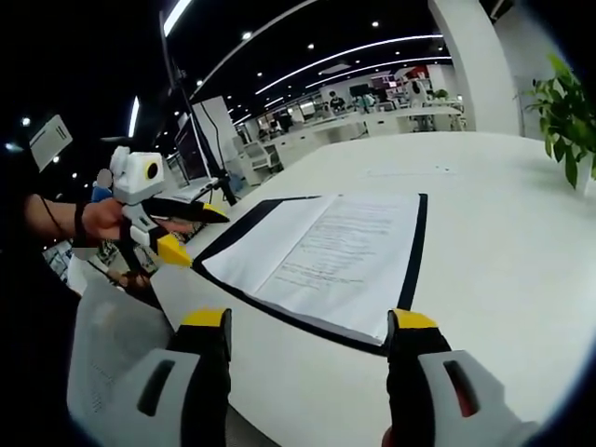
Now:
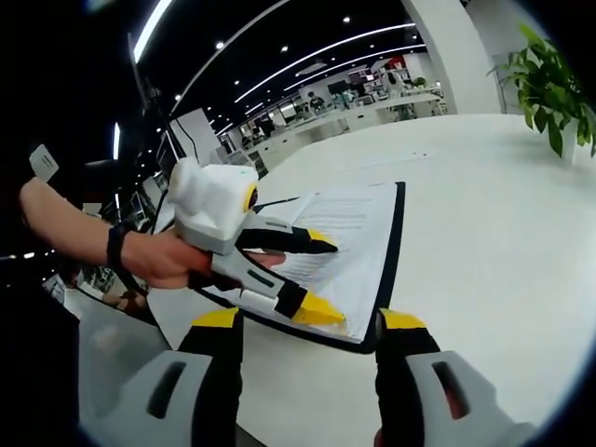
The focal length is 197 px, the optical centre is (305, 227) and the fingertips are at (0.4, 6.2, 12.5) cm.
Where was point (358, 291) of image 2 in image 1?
[381, 293]
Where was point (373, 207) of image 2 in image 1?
[397, 214]
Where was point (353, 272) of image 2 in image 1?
[376, 274]
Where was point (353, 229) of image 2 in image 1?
[377, 233]
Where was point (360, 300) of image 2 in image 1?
[382, 302]
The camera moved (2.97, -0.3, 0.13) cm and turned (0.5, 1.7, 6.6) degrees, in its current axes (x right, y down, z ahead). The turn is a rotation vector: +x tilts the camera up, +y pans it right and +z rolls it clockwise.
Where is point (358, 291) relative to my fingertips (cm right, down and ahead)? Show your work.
Same point in image 1: (381, 293)
Lens distortion: too large to triangulate
Estimated depth ≈ 19.5 cm
Right of the camera ≈ 5.6 cm
Down from the camera ≈ 6.7 cm
From the fingertips = (right, down, depth) − fingertips = (5.6, 6.7, 19.5) − (0.4, 6.2, 12.5) = (5.2, 0.5, 7.0) cm
Would the fingertips close on that exact spot? no
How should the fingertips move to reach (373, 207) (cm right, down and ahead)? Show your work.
Same point in image 1: (397, 214)
Lens distortion: too large to triangulate
Estimated depth ≈ 31.5 cm
Right of the camera ≈ 11.4 cm
Down from the camera ≈ -3.5 cm
From the fingertips = (right, down, depth) − fingertips = (11.4, -3.5, 31.5) − (0.4, 6.2, 12.5) = (11.0, -9.7, 19.0) cm
Would the fingertips close on that exact spot? no
